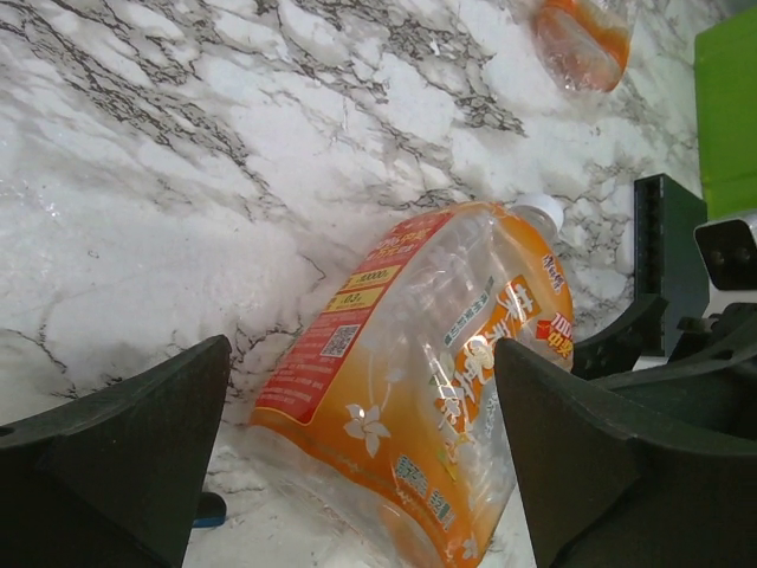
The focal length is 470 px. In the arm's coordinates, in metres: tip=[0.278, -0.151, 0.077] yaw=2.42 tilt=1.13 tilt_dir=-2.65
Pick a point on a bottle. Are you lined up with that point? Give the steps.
Bottle: pixel (582, 34)
Going straight down, the gripper lands at: (349, 348)
Offset right in the picture ≈ 0.203 m
Offset up in the picture ≈ 0.219 m
Picture right, in the arm's axes = (cos(yaw), sin(yaw)) = (cos(2.42), sin(2.42)) = (-0.751, 0.661)
Picture up, in the arm's axes = (-sin(yaw), cos(yaw)) = (-0.661, -0.751)
Move = offset right × picture right + offset up × picture up = 0.203 × (-0.751, 0.661) + 0.219 × (-0.661, -0.751) = (-0.297, -0.030) m
New position = tip + move = (0.278, -0.151) + (-0.297, -0.030) = (-0.019, -0.181) m
Length of the move = √((-0.297)² + (-0.030)²) = 0.299 m
Lined up (within 0.02 m)? 0.299 ≥ 0.02, so no
